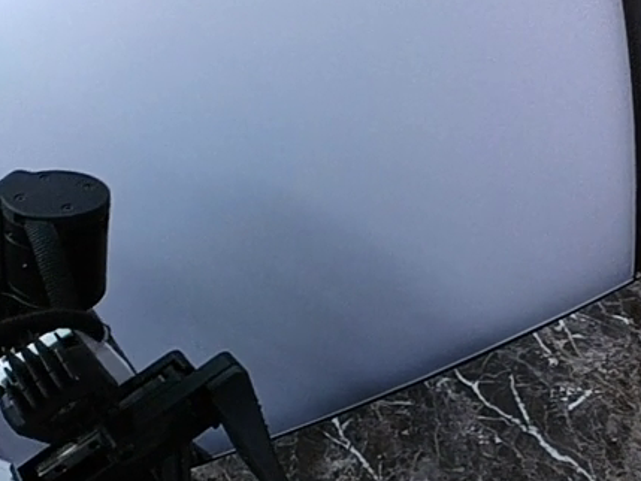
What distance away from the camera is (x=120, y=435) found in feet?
0.593

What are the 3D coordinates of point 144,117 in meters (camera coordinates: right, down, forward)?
(-0.169, -0.121, 0.467)

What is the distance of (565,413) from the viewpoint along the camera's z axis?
1.618 feet

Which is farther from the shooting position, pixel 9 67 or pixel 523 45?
pixel 523 45

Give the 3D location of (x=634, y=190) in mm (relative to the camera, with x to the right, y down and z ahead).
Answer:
(457, -81, 650)

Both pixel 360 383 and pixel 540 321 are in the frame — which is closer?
pixel 360 383

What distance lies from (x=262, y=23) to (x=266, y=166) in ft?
0.475

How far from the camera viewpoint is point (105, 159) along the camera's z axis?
0.471 m

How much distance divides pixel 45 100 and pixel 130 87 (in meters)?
0.086

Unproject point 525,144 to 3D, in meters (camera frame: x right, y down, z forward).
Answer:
(0.246, -0.119, 0.579)

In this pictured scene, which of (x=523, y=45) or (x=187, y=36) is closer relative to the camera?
(x=187, y=36)

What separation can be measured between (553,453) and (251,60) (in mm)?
493

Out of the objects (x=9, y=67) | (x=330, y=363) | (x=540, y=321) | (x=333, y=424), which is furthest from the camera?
(x=540, y=321)

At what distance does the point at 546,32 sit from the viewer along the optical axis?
1.744ft

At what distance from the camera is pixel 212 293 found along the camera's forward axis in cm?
55.1

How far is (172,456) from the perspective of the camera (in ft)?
0.645

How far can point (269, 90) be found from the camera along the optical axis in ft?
1.601

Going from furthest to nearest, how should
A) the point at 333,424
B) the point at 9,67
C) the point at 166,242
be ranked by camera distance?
1. the point at 333,424
2. the point at 166,242
3. the point at 9,67

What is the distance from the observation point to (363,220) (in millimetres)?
564

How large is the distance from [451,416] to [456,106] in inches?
13.56

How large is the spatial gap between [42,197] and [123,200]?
0.284 meters

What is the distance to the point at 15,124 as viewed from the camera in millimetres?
434

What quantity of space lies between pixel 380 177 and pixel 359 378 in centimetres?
26.4
